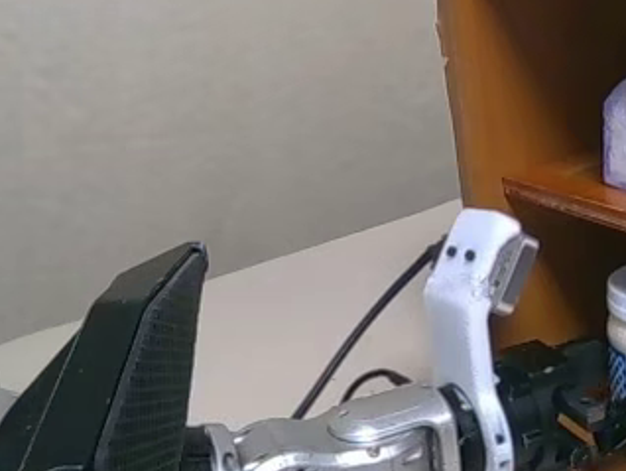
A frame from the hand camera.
Input: In terms of distance to the camera, which is greater: the point at 321,97 or the point at 506,367?
Output: The point at 321,97
Input: Work out how far the point at 581,174 is from the point at 56,424. Roughly is fine. Spell it out.
Output: Thirty-three centimetres
Input: How much further from the camera does the point at 321,152 appear to be than the point at 56,424? Roughly is fine. Spell it out.
Output: Eighty-five centimetres
